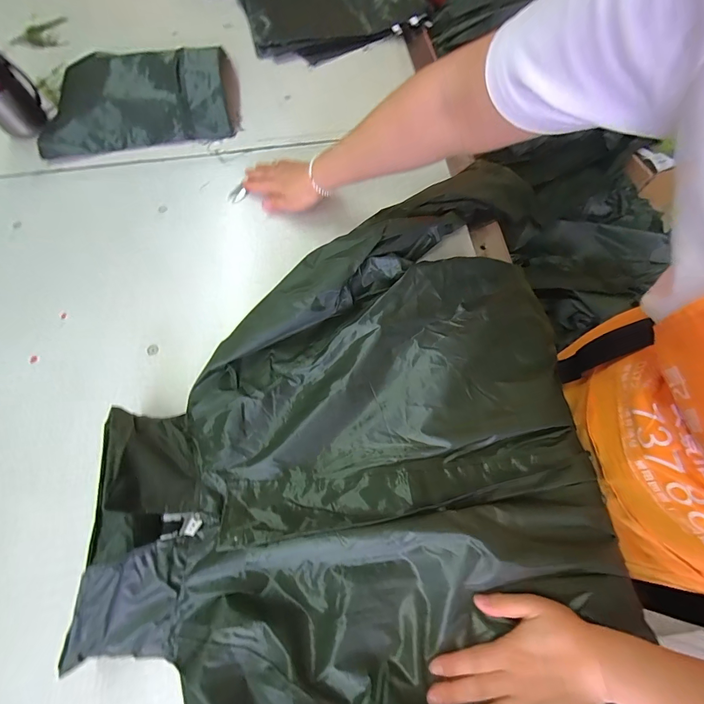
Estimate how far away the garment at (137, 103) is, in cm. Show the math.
Endpoints: (38, 138), (238, 118)
True size ≈ 35.4 cm
Size in the image = sqrt((238 - 38)^2 + (138 - 118)^2) = 201 px
Focal length ≈ 350 px
Distance = focal length * true size / size in the image = 350 * 35.4 / 201 = 61.6 cm
